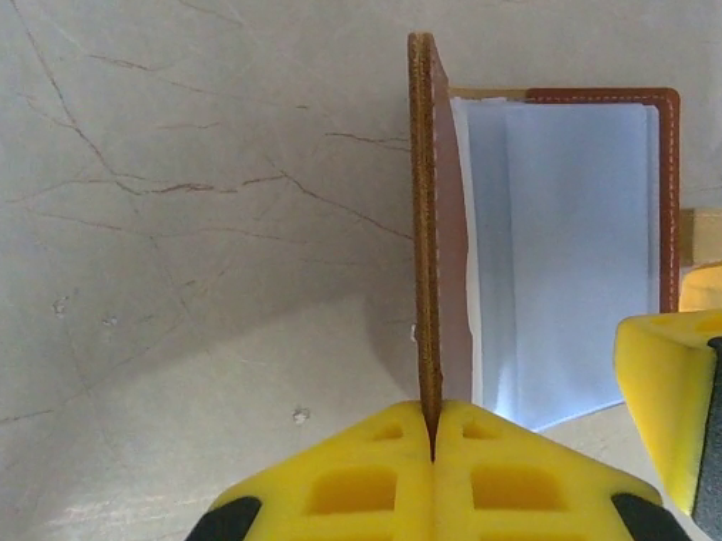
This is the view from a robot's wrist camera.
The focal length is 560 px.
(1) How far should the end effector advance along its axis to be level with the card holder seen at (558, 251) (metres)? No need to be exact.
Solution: Around 0.08 metres.
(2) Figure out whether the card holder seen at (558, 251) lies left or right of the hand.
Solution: Right.
